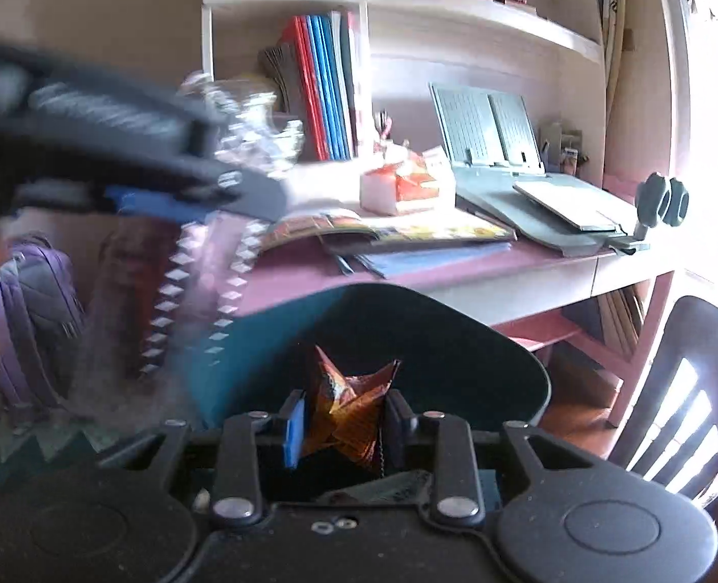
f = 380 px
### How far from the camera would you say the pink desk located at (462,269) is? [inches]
17.0 in

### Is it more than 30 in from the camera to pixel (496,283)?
no

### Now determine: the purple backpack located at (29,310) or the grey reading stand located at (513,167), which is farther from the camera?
the grey reading stand

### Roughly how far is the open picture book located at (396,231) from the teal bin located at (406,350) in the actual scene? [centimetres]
16.0 cm

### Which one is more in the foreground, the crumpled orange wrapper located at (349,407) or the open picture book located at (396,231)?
the crumpled orange wrapper

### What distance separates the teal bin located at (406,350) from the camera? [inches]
14.7 in

